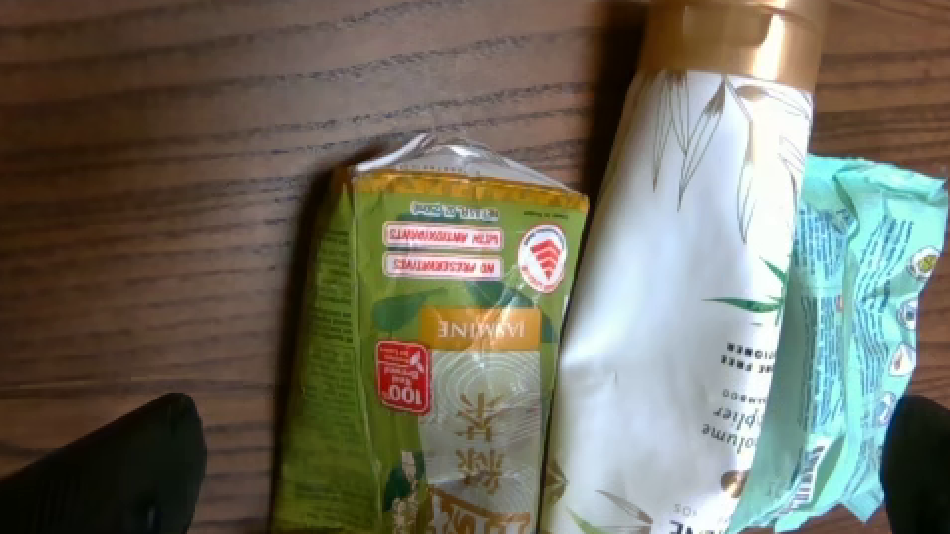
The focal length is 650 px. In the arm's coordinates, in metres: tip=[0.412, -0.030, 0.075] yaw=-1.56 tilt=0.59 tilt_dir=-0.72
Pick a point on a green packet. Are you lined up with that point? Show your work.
Green packet: pixel (441, 381)
Where the gripper would land: (447, 363)
Offset right in the picture ≈ -0.001 m
Offset up in the picture ≈ -0.004 m
Picture right, in the arm's axes = (cos(yaw), sin(yaw)) = (cos(-1.56), sin(-1.56)) = (0.011, -1.000)
Picture up, in the arm's axes = (-sin(yaw), cos(yaw)) = (1.000, 0.011)
Move = offset right × picture right + offset up × picture up = -0.001 × (0.011, -1.000) + (-0.004) × (1.000, 0.011) = (-0.004, 0.001) m
Goal = tip + move = (0.412, -0.030) + (-0.004, 0.001) = (0.408, -0.029) m
Distance to move = √((-0.004)² + 0.001²) = 0.004 m
Lined up (within 0.02 m)? 0.004 < 0.02, so yes
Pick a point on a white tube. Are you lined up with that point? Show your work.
White tube: pixel (690, 281)
Where the gripper would land: (447, 363)
Offset right in the picture ≈ 0.063 m
Offset up in the picture ≈ 0.012 m
Picture right, in the arm's axes = (cos(yaw), sin(yaw)) = (cos(-1.56), sin(-1.56)) = (0.011, -1.000)
Picture up, in the arm's axes = (-sin(yaw), cos(yaw)) = (1.000, 0.011)
Move = offset right × picture right + offset up × picture up = 0.063 × (0.011, -1.000) + 0.012 × (1.000, 0.011) = (0.013, -0.063) m
Goal = tip + move = (0.412, -0.030) + (0.013, -0.063) = (0.425, -0.093) m
Distance to move = √(0.013² + (-0.063)²) = 0.064 m
Lined up (within 0.02 m)? 0.064 ≥ 0.02, so no
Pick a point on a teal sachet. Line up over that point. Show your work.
Teal sachet: pixel (859, 341)
Where the gripper would land: (447, 363)
Offset right in the picture ≈ 0.143 m
Offset up in the picture ≈ -0.013 m (as if seen from straight overhead; perspective puts the point's pixel above the landing spot)
Picture right, in the arm's axes = (cos(yaw), sin(yaw)) = (cos(-1.56), sin(-1.56)) = (0.011, -1.000)
Picture up, in the arm's axes = (-sin(yaw), cos(yaw)) = (1.000, 0.011)
Move = offset right × picture right + offset up × picture up = 0.143 × (0.011, -1.000) + (-0.013) × (1.000, 0.011) = (-0.011, -0.143) m
Goal = tip + move = (0.412, -0.030) + (-0.011, -0.143) = (0.401, -0.173) m
Distance to move = √((-0.011)² + (-0.143)²) = 0.143 m
Already lined up (within 0.02 m)? 0.143 ≥ 0.02, so no
